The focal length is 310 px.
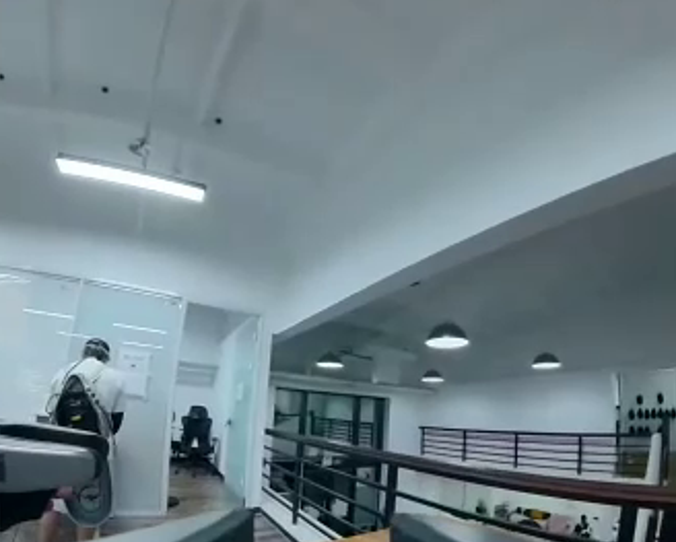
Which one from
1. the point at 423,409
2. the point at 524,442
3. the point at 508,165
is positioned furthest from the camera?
the point at 423,409

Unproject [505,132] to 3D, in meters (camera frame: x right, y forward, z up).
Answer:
(0.865, 1.553, 0.759)

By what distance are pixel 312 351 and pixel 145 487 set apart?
13.637 ft

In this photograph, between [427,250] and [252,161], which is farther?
[252,161]

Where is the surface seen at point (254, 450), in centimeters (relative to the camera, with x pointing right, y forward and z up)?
(-91.8, 289.9, -190.6)

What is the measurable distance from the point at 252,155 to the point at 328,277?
148.5 centimetres

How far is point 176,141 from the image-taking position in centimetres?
285.1

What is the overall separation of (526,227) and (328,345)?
207.60 inches

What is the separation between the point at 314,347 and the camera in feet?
20.141

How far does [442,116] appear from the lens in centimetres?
202.8

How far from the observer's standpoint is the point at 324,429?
6.238 metres

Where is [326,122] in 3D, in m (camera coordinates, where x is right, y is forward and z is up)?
(-0.095, 2.836, 1.352)

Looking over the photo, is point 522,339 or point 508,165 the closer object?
point 508,165

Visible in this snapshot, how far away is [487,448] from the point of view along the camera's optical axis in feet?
19.788

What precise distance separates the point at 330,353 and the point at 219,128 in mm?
4153

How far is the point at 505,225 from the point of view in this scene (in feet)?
4.728

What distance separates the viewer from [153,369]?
269.4 cm

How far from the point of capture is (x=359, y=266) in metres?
2.398

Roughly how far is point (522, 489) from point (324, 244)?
2.532m

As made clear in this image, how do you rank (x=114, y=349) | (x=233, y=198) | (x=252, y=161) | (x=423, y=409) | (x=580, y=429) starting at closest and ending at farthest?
1. (x=114, y=349)
2. (x=252, y=161)
3. (x=233, y=198)
4. (x=580, y=429)
5. (x=423, y=409)

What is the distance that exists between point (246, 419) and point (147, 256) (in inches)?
83.22

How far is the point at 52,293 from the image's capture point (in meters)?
2.412

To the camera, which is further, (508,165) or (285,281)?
(285,281)
